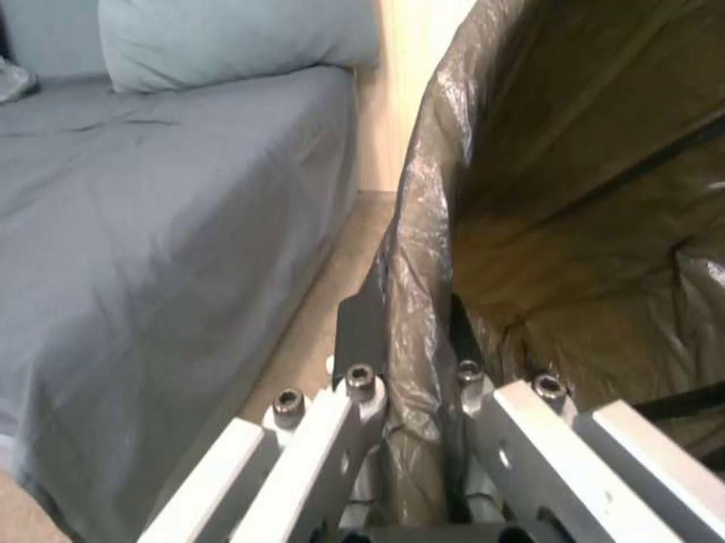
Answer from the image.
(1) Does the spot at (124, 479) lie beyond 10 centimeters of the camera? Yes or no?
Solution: yes
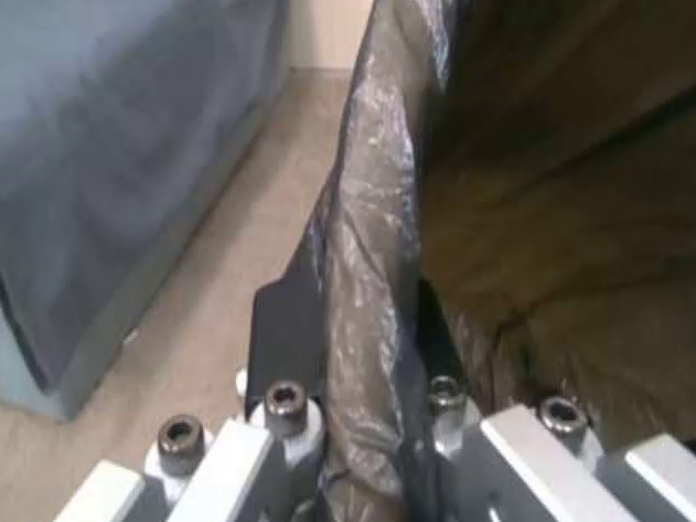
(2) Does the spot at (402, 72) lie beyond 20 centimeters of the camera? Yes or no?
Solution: no
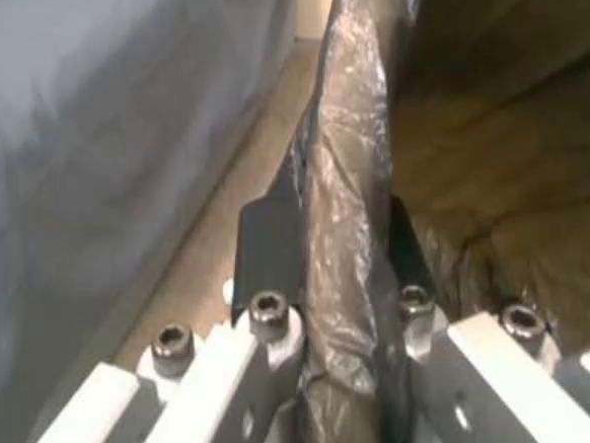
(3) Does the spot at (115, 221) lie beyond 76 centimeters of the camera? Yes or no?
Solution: no
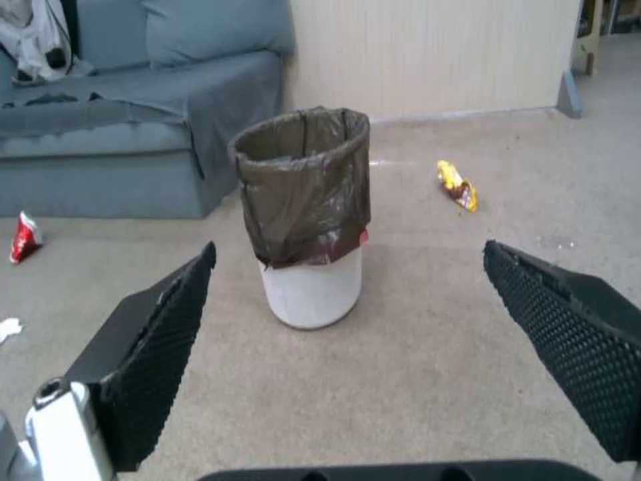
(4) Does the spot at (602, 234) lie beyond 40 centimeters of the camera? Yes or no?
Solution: yes
